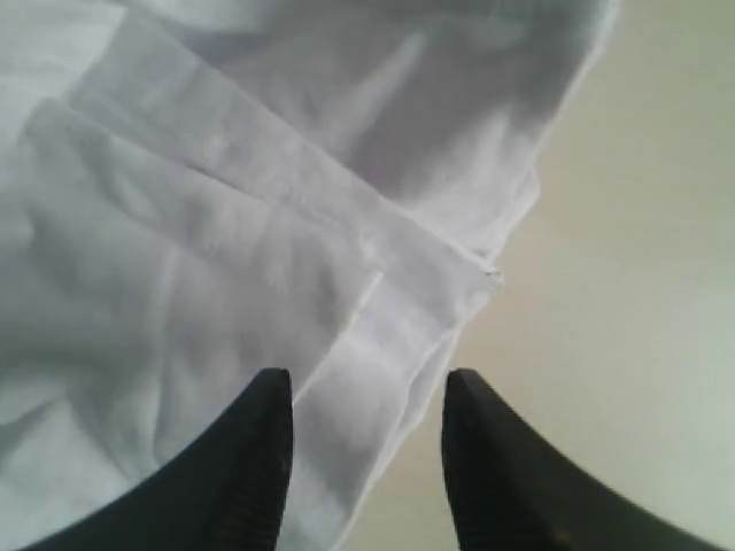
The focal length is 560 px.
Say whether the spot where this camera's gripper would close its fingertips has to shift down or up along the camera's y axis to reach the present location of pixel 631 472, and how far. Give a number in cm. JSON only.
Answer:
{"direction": "down", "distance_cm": 4.3}

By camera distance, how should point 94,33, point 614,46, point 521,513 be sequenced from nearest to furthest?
point 521,513 → point 94,33 → point 614,46

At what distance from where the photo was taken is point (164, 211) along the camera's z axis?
0.521 feet

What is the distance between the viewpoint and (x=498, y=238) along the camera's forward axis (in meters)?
0.186

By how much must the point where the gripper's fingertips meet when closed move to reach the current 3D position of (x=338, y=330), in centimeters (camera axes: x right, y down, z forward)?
(-0.9, -1.2, 4.1)

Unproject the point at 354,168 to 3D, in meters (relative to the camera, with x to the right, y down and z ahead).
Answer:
(-0.003, -0.025, 0.166)

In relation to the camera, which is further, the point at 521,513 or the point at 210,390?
the point at 210,390

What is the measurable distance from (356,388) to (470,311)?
1.78 inches

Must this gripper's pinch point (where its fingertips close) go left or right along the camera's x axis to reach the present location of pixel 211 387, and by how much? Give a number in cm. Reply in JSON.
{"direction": "left", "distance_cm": 4.5}

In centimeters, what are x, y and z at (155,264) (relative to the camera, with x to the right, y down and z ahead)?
(-5.9, 0.3, 16.0)

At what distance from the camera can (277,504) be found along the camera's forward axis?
10.4 cm

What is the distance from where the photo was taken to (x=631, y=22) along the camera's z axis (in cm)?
19.7

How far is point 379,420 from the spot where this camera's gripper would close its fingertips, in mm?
56

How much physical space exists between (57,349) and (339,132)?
9.8 cm

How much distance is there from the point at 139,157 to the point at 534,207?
0.125m

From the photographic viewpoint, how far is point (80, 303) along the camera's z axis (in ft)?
0.513

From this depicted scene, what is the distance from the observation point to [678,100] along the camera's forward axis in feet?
0.659

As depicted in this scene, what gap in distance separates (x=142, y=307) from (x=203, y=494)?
97 mm

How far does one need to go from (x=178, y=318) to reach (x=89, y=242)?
0.032m

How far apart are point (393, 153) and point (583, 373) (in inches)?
4.02

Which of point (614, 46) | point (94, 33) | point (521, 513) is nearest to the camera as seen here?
point (521, 513)

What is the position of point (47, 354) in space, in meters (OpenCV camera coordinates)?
(-0.086, 0.027, 0.155)

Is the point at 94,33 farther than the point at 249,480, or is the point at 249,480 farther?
the point at 94,33

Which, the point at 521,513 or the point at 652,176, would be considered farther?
the point at 652,176

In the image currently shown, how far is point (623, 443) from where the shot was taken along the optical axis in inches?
7.82

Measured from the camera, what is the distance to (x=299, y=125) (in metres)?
0.160

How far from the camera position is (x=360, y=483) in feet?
0.561
